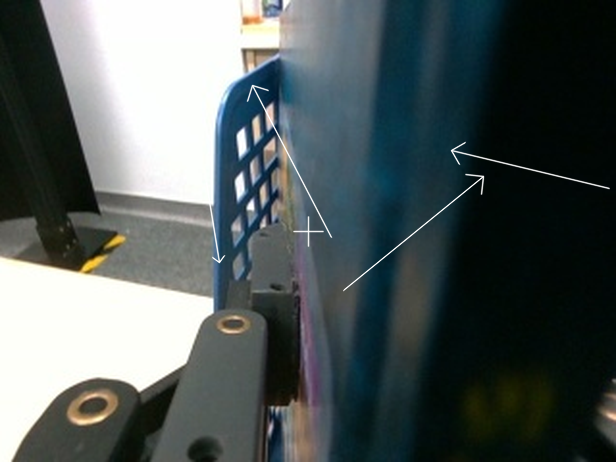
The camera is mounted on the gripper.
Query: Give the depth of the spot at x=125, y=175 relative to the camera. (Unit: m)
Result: 1.70 m
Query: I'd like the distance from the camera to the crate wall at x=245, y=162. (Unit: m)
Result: 0.19 m
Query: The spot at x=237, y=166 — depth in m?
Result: 0.18 m
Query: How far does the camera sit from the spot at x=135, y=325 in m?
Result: 0.43 m
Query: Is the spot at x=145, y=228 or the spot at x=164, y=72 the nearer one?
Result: The spot at x=164, y=72
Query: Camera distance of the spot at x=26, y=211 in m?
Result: 1.48 m
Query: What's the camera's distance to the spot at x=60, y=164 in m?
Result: 1.37 m
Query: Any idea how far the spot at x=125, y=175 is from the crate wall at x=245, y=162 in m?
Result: 1.70 m
